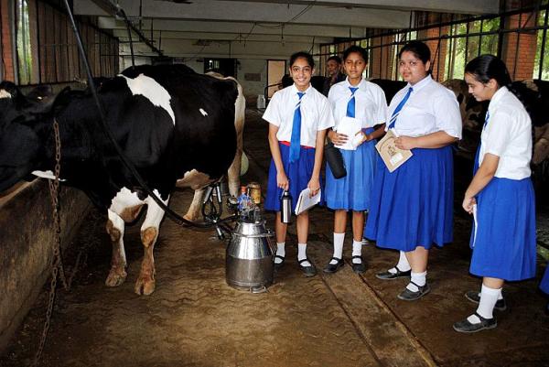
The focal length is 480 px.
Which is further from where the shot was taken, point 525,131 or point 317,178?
point 317,178

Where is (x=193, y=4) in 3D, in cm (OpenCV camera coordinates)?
(-191, -422, 1142)

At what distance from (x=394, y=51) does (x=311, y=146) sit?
1320 cm

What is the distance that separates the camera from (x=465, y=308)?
367 centimetres

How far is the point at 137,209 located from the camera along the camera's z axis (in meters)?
3.92

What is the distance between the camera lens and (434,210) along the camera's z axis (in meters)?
3.60

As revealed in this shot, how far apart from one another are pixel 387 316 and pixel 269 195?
4.54ft

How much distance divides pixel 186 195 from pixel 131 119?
3528 mm

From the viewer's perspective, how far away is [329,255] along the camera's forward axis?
479 cm

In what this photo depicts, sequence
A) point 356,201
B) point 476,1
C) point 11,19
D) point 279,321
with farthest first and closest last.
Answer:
1. point 476,1
2. point 11,19
3. point 356,201
4. point 279,321

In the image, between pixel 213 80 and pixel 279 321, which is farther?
pixel 213 80

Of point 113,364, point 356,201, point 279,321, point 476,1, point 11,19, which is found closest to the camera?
point 113,364

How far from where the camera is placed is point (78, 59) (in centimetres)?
1313

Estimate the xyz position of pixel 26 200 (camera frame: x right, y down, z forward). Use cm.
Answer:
(-185, 13, 362)

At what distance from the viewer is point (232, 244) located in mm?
3891

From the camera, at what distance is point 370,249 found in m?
4.95

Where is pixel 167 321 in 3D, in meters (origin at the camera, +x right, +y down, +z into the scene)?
(-0.75, 0.97, 3.40)

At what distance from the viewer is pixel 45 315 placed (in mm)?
3447

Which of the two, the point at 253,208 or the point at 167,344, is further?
the point at 253,208

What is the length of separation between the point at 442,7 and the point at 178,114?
7945 millimetres

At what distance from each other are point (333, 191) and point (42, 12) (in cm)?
836

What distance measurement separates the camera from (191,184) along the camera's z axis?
4.86m

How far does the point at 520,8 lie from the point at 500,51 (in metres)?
1.13
